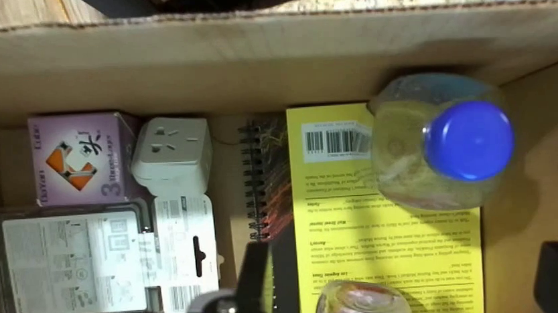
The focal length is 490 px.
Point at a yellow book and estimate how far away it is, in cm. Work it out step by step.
Position in the image: (368, 241)
Edge pixels: (295, 241), (479, 229)
Apparent span = √((479 - 295)² + (241 - 229)²) = 184 px
Real span ≈ 13.7 cm
Depth = focal length × real span / apparent span = 490 × 13.7 / 184 = 36.5 cm
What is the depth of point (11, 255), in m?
0.380
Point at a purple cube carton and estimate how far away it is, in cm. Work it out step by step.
Position in the image: (85, 142)
Edge pixels: (33, 162), (131, 156)
Apparent span = √((131 - 33)² + (162 - 156)²) = 98 px
Real span ≈ 6.4 cm
Depth = focal length × real span / apparent span = 490 × 6.4 / 98 = 32.0 cm
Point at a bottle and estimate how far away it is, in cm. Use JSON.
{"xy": [442, 128], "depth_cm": 18.0}
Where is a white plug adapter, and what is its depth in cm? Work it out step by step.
Position in the image: (171, 165)
Edge pixels: (171, 118), (171, 195)
Apparent span = 195 - 118 = 77 px
Real span ≈ 5.7 cm
Depth = focal length × real span / apparent span = 490 × 5.7 / 77 = 36.3 cm
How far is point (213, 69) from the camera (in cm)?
21.2
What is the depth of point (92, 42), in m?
0.156
